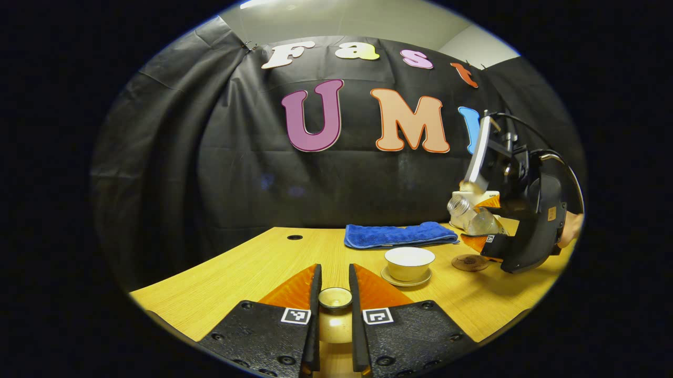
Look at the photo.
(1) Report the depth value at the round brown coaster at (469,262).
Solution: 24.2 centimetres
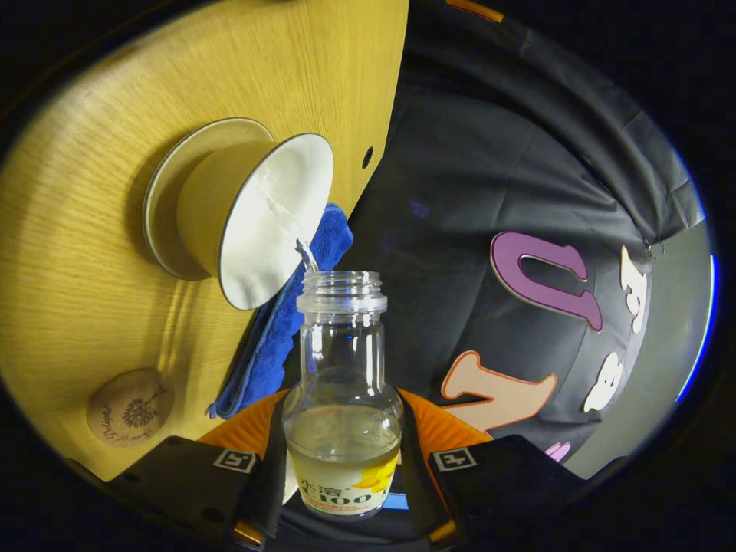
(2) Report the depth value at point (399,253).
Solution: 59.4 centimetres
